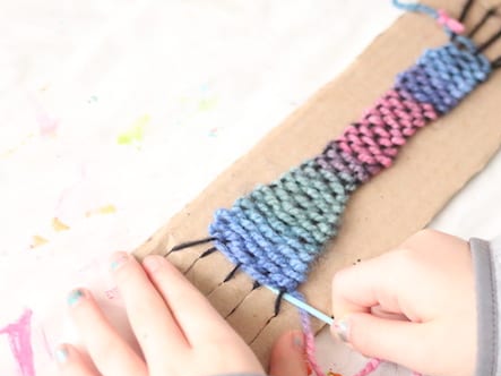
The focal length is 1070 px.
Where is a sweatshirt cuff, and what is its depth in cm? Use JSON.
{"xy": [484, 315], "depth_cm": 43.4}
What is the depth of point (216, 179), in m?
0.515
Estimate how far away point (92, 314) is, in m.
0.470
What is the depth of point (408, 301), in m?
0.453
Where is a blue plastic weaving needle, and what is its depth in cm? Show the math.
Position in the image: (304, 307)
Opposite edges: (267, 287), (333, 323)
Apparent size = sqrt((333 - 267)**2 + (323 - 287)**2) = 75 px
Actual size ~ 3.4 cm
Distance = focal length * actual size / apparent size = 1070 * 3.4 / 75 = 48.5 cm
